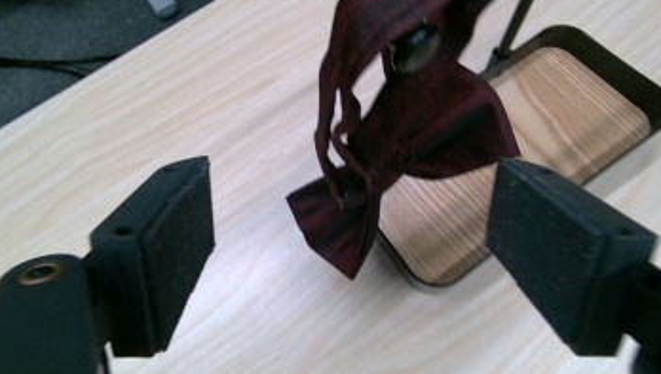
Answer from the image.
<question>depth of the spot at (192, 57)
(Unit: centimetres)</question>
<answer>35.3</answer>
<question>From where this photo was taken, how far away is the spot at (646, 56)? (Unit: centimetres)</question>
<answer>30.3</answer>
<question>How far is the spot at (378, 321) from me, looking through this camera? (Unit: centimetres)</question>
<answer>25.2</answer>
<question>Which one is less deep in the scene, the spot at (618, 131) or the spot at (234, 93)?</question>
<answer>spot at (618, 131)</answer>
<question>What's the camera depth reading for the spot at (453, 293)? (Unit: centimetres)</question>
<answer>25.4</answer>
<question>Estimate, in the real 3D scene, the distance from the spot at (650, 207) to the spot at (378, 321). (Unit: centimetres)</question>
<answer>18.6</answer>
<question>What's the distance to the spot at (650, 207) from the camera position? (Unit: centimetres)</question>
<answer>26.0</answer>
<question>Next, the distance between the spot at (646, 56) and the spot at (234, 93). (Unit: centimetres)</question>
<answer>31.2</answer>
